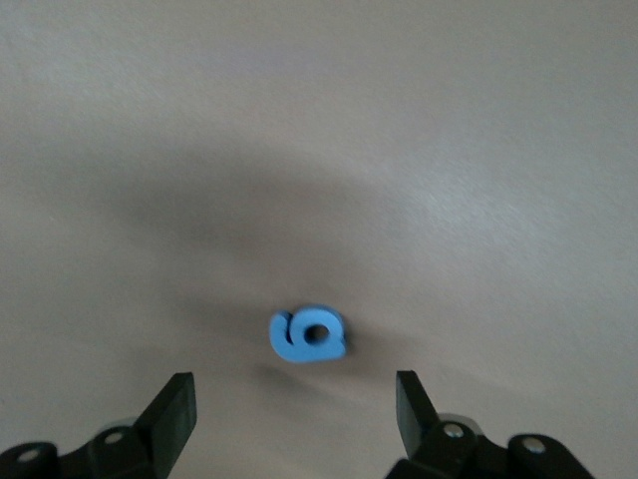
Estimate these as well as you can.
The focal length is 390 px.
Point (161, 226) has a depth from the camera of 178 millimeters.
Along the camera's viewing axis, point (219, 403) is 187 millimeters out.
The distance between the lens and point (60, 267) is 181 millimeters.
The vector from point (502, 411) to point (219, 403) has a length of 136 millimeters.
Point (56, 235) appears at a camera distance of 180 millimeters.
